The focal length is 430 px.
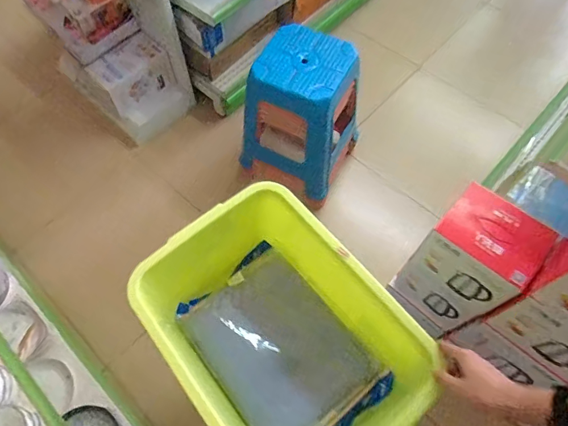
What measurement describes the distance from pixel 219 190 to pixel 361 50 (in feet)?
3.23

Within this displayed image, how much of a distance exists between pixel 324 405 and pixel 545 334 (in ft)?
1.58

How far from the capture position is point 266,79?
1269mm

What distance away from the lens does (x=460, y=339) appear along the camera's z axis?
3.899 ft

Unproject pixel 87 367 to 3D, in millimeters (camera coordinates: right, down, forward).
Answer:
(-611, 481, 1326)

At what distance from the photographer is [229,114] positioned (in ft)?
6.26

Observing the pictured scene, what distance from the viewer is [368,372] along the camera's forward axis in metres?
0.93

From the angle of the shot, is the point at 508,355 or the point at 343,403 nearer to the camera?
the point at 343,403

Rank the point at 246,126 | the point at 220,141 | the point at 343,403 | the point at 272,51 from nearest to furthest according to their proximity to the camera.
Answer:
1. the point at 343,403
2. the point at 272,51
3. the point at 246,126
4. the point at 220,141

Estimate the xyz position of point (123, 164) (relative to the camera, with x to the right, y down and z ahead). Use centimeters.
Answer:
(-72.1, -21.7, 189.4)

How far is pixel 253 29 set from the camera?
1.82 metres

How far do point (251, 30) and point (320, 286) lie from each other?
1282 millimetres

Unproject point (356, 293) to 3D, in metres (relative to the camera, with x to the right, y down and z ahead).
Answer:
(0.142, 0.158, 0.858)

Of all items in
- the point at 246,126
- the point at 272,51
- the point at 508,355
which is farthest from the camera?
the point at 246,126

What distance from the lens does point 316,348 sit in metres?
0.96

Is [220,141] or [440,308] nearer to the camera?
[440,308]

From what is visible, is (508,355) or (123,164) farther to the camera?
(123,164)

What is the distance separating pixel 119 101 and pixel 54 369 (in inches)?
40.65

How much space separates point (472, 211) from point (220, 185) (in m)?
0.98

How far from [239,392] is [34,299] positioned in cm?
88.4

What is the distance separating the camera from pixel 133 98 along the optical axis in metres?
1.75

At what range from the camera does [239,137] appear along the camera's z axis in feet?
5.71

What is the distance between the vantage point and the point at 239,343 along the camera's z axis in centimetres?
96.1
